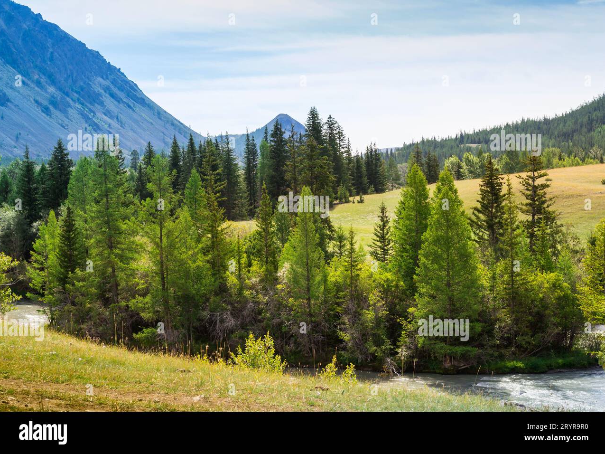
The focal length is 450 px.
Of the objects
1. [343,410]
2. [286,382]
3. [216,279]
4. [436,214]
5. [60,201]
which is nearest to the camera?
[343,410]

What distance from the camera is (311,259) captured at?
43998mm

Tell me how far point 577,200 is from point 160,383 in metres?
84.0

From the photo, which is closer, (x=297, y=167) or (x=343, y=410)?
(x=343, y=410)

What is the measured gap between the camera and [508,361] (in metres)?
40.3

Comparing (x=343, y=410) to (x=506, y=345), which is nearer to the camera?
(x=343, y=410)

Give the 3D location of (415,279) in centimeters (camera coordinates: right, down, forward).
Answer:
(1070, 495, 4291)

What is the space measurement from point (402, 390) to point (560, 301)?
3289 centimetres

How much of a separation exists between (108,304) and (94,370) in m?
41.2

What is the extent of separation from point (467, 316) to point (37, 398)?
37.3 metres

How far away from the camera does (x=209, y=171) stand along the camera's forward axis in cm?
5941

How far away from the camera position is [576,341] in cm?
4225

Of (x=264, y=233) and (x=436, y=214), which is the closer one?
(x=436, y=214)

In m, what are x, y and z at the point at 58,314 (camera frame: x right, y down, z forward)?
(-25.43, 9.13, 47.50)

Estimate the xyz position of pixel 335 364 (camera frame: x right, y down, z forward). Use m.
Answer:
(3.03, 12.72, 42.12)

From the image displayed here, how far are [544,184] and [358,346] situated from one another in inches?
1218

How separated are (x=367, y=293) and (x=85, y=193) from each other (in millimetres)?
45407

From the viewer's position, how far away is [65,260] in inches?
2013

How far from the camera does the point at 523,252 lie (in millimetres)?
44382

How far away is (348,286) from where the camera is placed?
44051 mm

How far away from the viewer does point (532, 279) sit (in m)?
42.4

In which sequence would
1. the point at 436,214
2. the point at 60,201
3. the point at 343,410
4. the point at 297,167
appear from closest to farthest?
the point at 343,410, the point at 436,214, the point at 297,167, the point at 60,201
